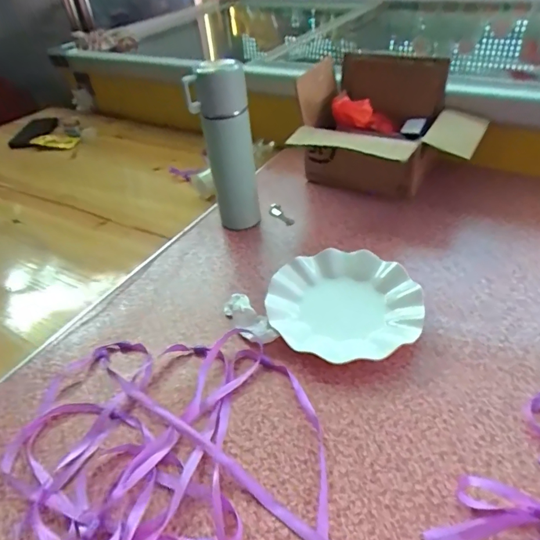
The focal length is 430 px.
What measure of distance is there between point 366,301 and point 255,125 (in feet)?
2.409

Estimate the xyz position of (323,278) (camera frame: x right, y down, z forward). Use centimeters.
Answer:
(7.0, 1.1, 56.2)

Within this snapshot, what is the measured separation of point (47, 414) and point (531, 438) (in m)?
0.481

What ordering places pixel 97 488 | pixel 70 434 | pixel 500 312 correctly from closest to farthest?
pixel 97 488 < pixel 70 434 < pixel 500 312

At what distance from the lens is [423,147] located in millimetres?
646

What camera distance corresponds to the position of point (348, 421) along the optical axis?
423 mm

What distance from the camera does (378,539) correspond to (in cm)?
34.4

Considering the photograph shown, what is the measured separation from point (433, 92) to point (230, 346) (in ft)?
1.729

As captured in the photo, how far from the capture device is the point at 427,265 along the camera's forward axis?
1.927 ft

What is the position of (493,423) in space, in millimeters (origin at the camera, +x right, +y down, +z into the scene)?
(213, 146, 409)

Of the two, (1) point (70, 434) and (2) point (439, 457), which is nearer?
(2) point (439, 457)

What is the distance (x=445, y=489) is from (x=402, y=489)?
3.7cm

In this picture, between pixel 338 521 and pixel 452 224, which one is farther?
pixel 452 224

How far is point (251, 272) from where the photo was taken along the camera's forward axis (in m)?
0.602

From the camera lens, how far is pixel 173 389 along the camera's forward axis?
0.472 m

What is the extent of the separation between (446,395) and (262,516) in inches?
8.47

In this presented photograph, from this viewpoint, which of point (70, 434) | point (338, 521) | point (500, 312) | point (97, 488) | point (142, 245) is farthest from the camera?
point (142, 245)

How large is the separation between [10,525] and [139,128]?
1063mm

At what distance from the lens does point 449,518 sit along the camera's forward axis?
353 millimetres

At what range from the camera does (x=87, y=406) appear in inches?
17.91

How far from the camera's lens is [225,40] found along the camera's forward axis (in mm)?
1782

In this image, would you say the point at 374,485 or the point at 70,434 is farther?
the point at 70,434

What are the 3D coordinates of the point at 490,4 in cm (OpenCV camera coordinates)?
(81.5, -97.8, 158.3)
